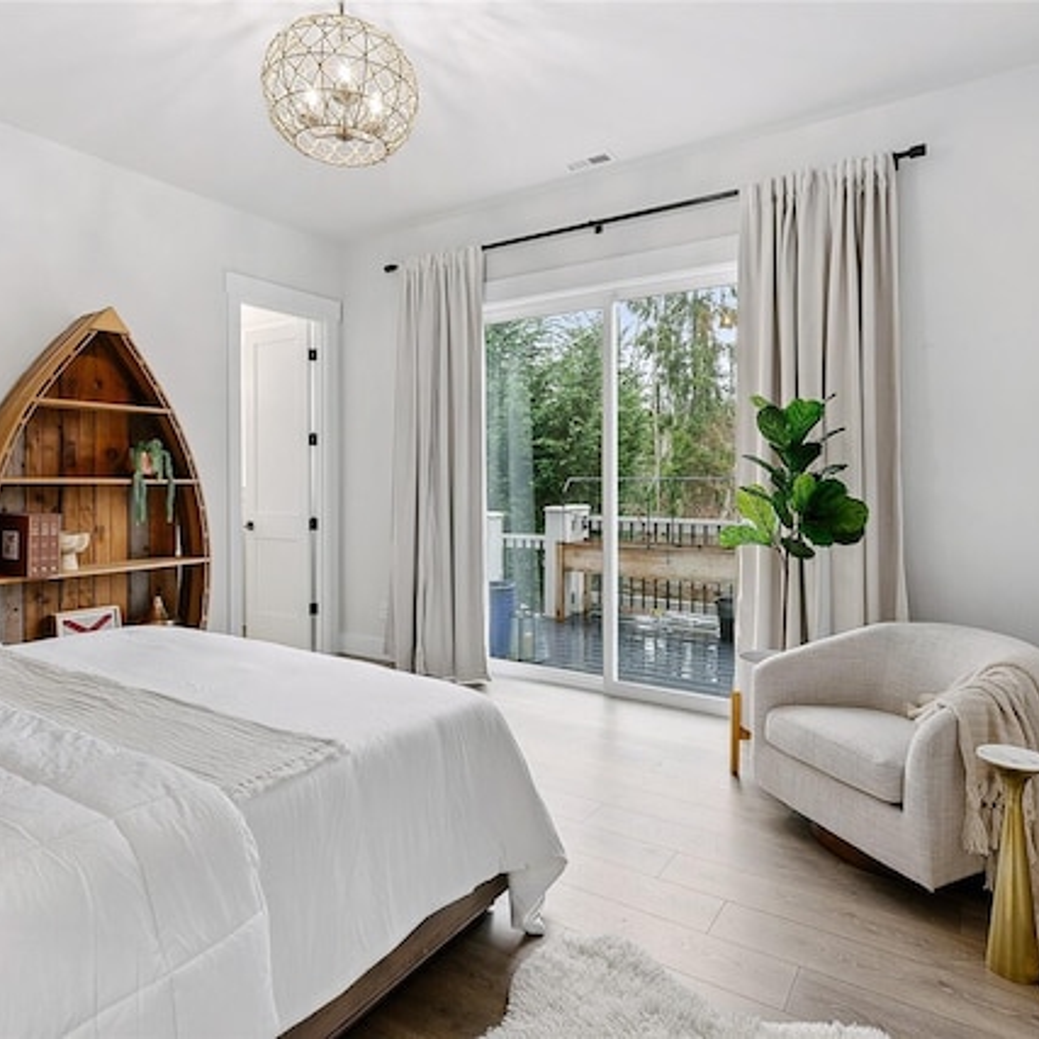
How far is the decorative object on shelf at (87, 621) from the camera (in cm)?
361.4
